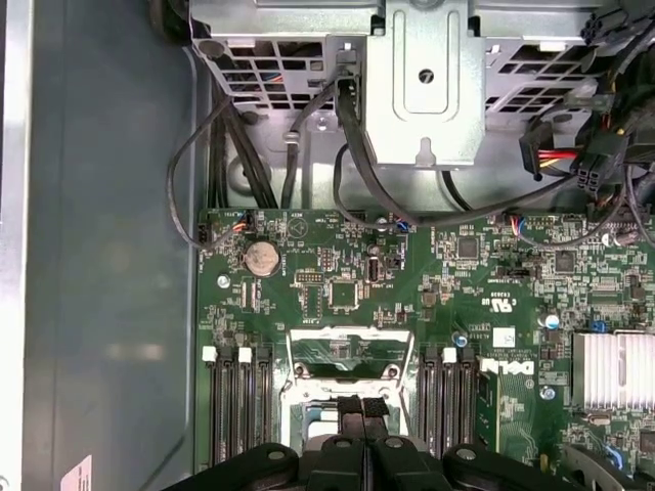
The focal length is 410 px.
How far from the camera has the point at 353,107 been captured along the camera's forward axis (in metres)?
0.175

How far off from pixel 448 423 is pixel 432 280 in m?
0.085

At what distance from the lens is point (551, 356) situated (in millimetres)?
238

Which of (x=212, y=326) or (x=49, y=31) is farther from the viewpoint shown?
(x=212, y=326)

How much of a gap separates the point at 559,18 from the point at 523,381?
190mm

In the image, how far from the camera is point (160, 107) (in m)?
0.195

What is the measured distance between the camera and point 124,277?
0.540 ft

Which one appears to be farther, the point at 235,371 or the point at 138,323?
the point at 235,371

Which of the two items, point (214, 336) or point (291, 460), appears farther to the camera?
point (214, 336)

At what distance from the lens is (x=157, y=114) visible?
192 millimetres

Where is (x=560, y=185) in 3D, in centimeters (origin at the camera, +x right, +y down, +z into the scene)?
(12.8, -3.6, 22.1)

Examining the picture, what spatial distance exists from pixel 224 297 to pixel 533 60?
0.667 feet

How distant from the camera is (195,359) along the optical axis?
0.243 m

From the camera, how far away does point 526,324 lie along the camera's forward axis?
241 millimetres

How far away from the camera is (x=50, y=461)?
12.2cm

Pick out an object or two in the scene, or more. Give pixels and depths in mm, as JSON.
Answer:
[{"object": "cpu cover", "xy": [353, 333], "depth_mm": 242}, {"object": "green board", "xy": [430, 307], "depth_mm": 242}]

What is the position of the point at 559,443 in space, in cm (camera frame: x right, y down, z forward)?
(13.8, 11.5, 23.9)

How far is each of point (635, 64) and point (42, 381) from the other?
0.814ft
